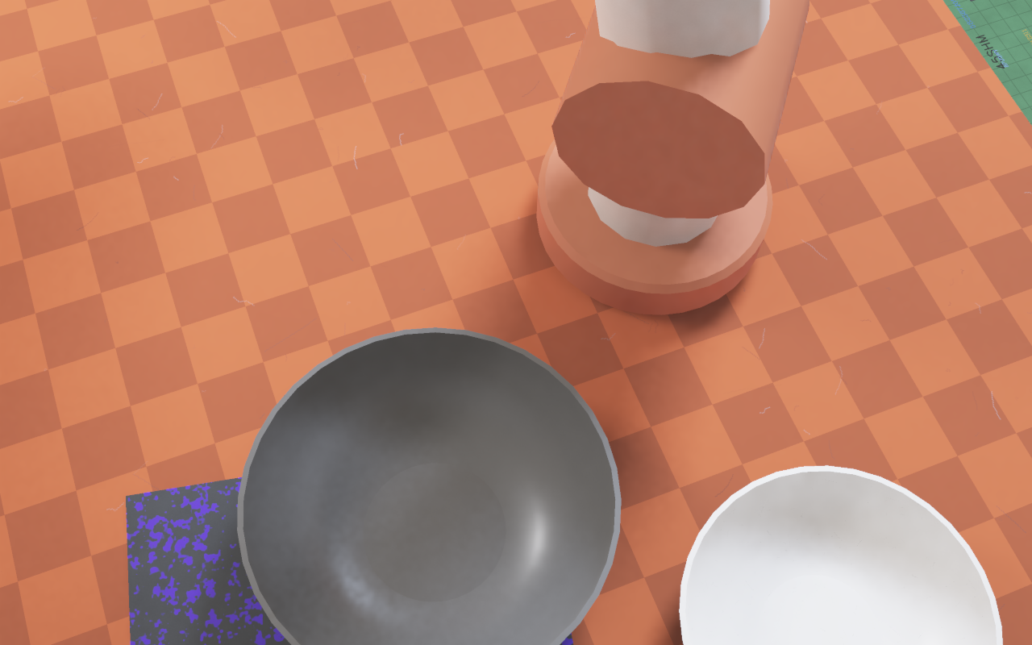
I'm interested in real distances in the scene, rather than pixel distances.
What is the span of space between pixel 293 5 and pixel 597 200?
0.280 meters

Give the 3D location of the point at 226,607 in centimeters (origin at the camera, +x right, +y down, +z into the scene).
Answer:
(-15.5, 15.2, 62.2)

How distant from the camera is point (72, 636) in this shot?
2.014ft

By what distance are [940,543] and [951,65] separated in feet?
1.164

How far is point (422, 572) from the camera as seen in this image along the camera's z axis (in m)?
0.628

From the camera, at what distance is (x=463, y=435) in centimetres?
66.0

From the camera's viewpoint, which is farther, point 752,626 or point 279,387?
point 279,387

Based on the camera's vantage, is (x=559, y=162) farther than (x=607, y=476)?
Yes

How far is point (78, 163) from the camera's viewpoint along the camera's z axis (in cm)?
74.7

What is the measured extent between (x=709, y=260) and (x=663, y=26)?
19.3cm

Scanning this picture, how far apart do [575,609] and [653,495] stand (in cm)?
9.9

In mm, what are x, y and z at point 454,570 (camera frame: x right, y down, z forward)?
(-33, 134, 629)

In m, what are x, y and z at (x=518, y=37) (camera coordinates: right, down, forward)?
(0.001, -0.196, 0.801)

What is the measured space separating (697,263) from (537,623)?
0.229 m

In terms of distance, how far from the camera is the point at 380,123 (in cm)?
76.6

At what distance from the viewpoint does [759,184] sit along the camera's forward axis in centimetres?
57.5

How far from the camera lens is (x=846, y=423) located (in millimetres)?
678

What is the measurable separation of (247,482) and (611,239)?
0.829ft

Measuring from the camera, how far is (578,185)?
2.316ft

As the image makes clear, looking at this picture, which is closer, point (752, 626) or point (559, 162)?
point (752, 626)

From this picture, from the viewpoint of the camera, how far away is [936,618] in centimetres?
61.2
